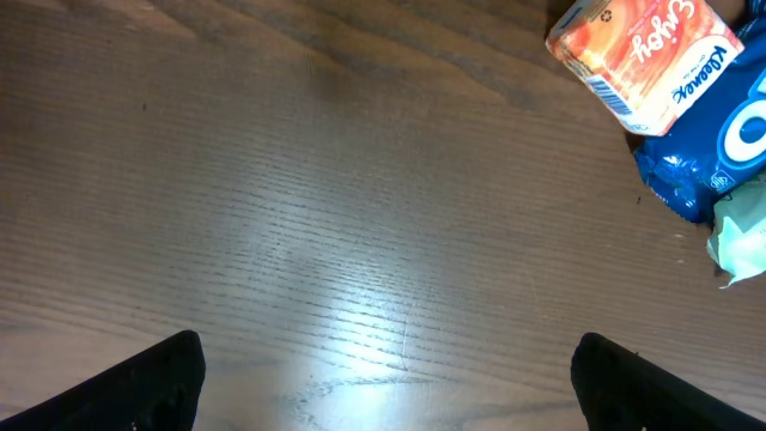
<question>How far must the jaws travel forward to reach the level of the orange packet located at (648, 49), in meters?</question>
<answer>0.123 meters</answer>
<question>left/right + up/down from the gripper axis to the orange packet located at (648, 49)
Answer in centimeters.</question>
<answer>Right by 12.2 centimeters and up by 6.3 centimeters</answer>
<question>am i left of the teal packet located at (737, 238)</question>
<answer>Yep</answer>
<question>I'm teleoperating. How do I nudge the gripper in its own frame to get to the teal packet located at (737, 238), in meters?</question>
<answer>Right by 0.185 meters, down by 0.027 meters and forward by 0.105 meters</answer>
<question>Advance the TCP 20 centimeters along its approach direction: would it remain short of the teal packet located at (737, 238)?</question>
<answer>Nope</answer>
